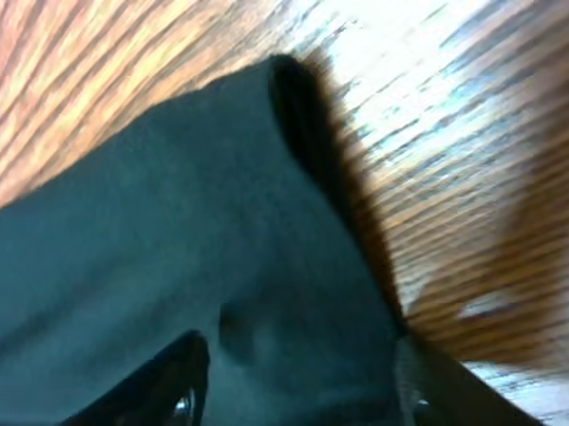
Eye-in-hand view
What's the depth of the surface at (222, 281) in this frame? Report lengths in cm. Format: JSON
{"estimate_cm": 11.2}
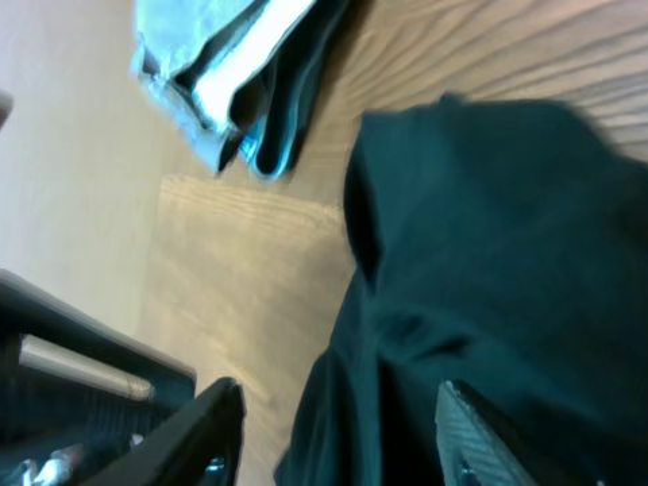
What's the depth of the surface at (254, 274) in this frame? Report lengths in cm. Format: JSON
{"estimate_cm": 41.3}
